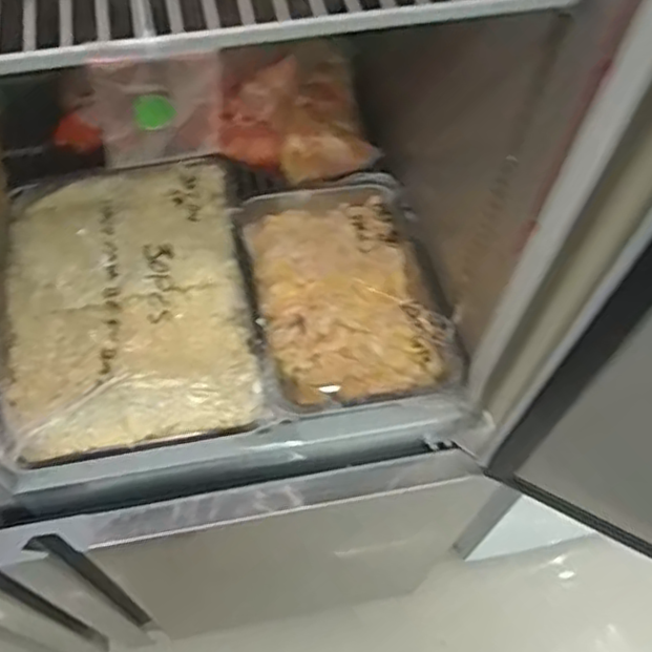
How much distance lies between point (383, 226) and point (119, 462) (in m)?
0.411

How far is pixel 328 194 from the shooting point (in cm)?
88.6

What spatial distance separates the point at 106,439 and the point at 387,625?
0.973m

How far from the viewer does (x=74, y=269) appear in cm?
76.0

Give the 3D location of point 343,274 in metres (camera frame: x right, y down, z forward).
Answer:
(0.020, -0.060, 0.828)

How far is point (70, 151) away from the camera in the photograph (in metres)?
0.939

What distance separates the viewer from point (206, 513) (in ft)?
2.557

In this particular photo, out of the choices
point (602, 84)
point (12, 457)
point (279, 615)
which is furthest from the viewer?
point (279, 615)

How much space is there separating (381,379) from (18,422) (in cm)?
37.2

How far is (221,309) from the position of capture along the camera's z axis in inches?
30.89

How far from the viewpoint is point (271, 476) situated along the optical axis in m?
0.807

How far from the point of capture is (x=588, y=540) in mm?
1630

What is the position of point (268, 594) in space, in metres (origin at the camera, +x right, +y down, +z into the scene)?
(-0.124, 0.574, 1.491)

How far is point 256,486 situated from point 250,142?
420 mm

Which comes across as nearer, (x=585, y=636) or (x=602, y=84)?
(x=602, y=84)

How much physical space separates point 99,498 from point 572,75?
61.8cm

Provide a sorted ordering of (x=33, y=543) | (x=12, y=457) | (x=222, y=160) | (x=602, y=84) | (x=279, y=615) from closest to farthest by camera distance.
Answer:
(x=602, y=84) → (x=12, y=457) → (x=33, y=543) → (x=222, y=160) → (x=279, y=615)

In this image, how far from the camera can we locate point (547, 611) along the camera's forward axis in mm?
1635

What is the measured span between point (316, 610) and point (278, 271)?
91.6cm

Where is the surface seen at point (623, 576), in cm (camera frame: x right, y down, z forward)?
(66.5, 56.3, 160.2)

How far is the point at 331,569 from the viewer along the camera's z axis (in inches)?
58.90

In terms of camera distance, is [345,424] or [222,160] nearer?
[345,424]

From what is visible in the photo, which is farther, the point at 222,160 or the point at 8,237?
the point at 222,160
